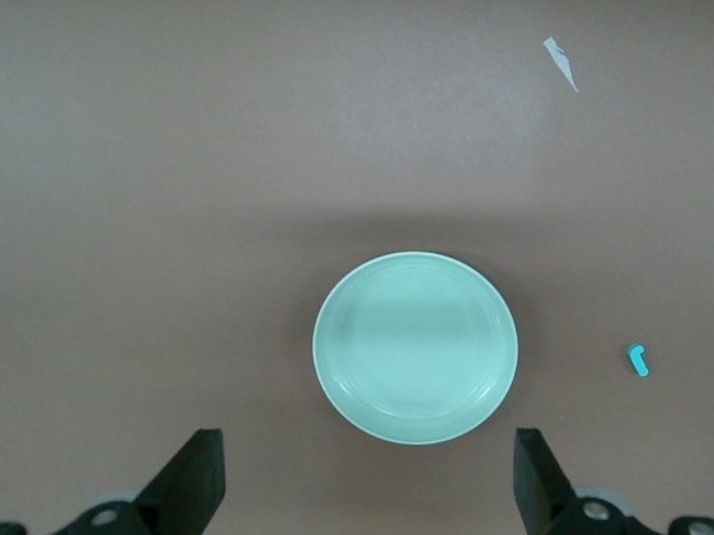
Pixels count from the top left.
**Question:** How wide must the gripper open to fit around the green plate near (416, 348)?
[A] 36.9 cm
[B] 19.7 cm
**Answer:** B

